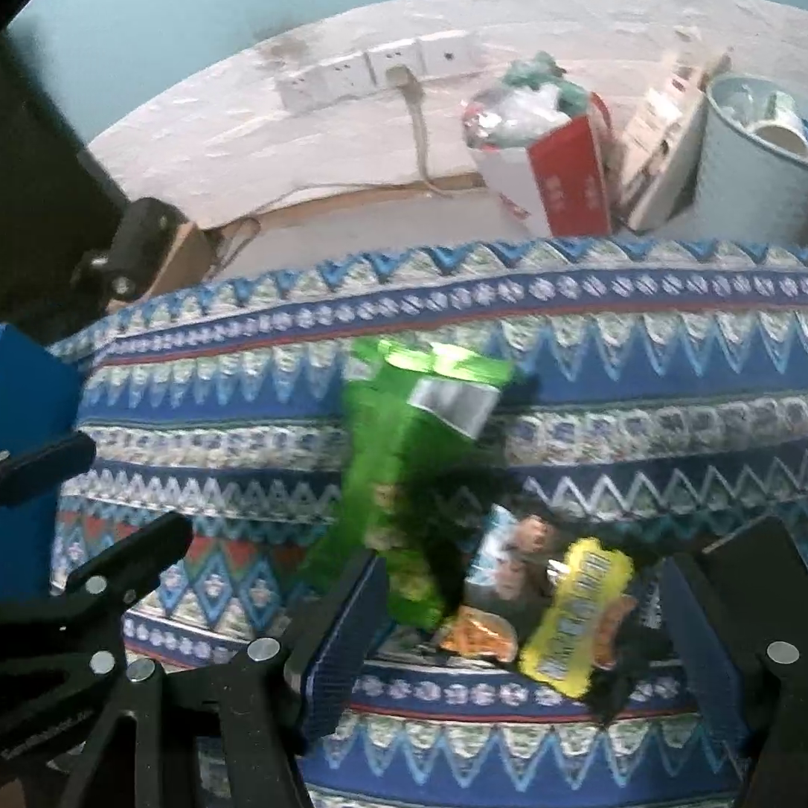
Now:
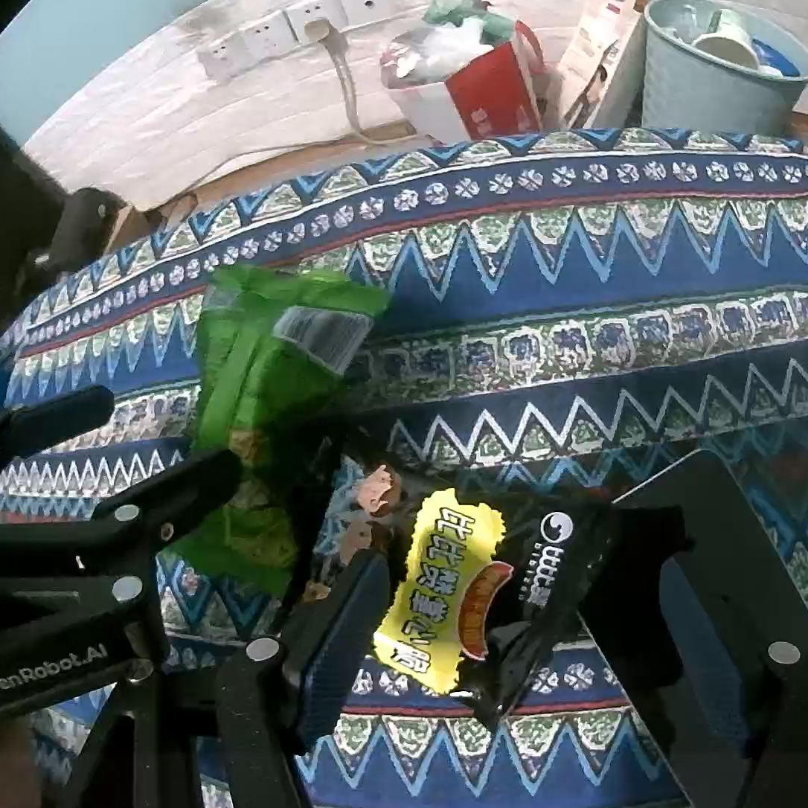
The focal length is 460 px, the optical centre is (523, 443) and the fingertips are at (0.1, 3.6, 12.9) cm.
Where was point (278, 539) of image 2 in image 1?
[413, 576]
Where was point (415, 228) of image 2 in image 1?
[550, 315]
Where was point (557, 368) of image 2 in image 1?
[662, 445]
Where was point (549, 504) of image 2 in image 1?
[652, 551]
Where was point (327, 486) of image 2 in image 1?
[475, 530]
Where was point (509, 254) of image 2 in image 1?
[627, 348]
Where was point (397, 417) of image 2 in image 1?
[530, 475]
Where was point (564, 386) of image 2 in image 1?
[666, 460]
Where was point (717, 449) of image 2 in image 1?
[779, 514]
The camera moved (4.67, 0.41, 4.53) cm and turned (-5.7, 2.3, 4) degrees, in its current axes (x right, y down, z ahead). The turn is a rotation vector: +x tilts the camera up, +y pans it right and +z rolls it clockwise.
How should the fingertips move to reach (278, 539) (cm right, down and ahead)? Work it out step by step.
In image 1: (413, 576)
Lens distortion: too large to triangulate
Estimated depth ≈ 15.0 cm
Right of the camera ≈ -9.1 cm
Down from the camera ≈ 3.6 cm
From the fingertips = (right, down, depth) − fingertips = (-9.1, 3.6, 15.0) − (0.1, 3.6, 12.9) = (-9.2, 0.0, 2.1) cm
Between the fingers? no
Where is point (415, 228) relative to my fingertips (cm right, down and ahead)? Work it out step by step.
In image 1: (550, 315)
Lens distortion: too large to triangulate
Estimated depth ≈ 18.3 cm
Right of the camera ≈ -4.8 cm
Down from the camera ≈ -9.5 cm
From the fingertips = (right, down, depth) − fingertips = (-4.8, -9.5, 18.3) − (0.1, 3.6, 12.9) = (-4.9, -13.1, 5.4) cm
Between the fingers? no
